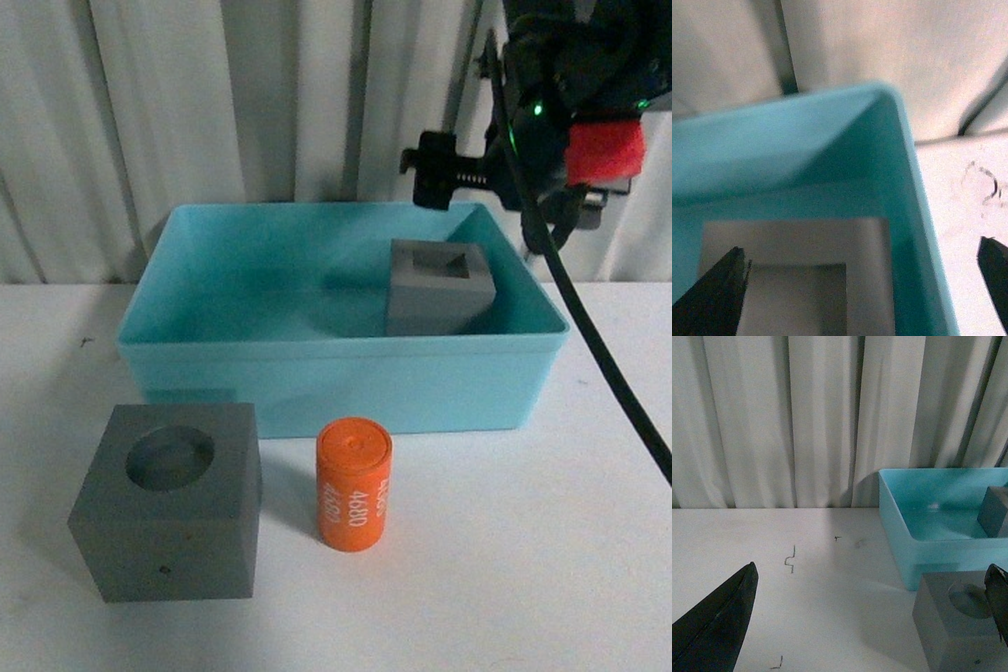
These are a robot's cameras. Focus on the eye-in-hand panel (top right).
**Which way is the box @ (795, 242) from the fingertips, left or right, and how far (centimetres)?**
left 2.0 cm

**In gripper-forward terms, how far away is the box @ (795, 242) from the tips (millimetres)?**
47 mm

